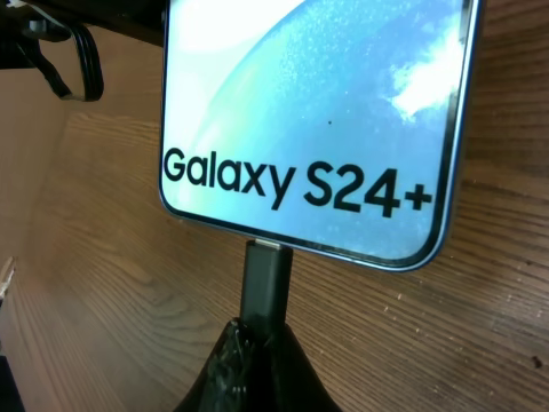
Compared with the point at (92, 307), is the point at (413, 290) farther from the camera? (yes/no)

no

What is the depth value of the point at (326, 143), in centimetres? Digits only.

7.4

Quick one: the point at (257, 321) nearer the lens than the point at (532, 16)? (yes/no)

yes

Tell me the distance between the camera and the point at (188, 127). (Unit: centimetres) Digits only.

9.2

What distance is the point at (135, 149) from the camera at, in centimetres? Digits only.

45.5

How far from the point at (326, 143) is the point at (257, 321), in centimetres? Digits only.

4.2

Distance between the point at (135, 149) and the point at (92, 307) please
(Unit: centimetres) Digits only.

19.6

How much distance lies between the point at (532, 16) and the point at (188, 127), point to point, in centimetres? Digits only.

20.7

